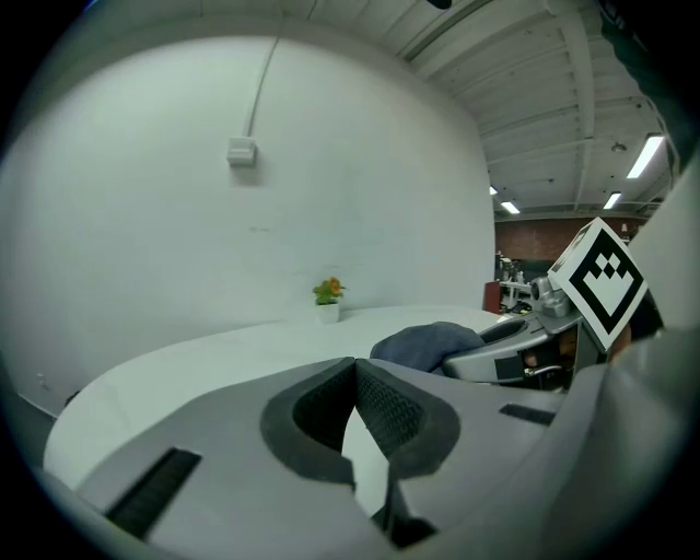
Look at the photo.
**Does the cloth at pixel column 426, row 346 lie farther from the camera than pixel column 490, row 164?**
No

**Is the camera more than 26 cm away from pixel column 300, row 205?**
Yes

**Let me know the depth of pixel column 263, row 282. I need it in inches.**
20.1

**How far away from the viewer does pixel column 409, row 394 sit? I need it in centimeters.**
6.3

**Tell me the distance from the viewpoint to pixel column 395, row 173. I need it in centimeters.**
70.5

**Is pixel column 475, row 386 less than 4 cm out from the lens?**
No

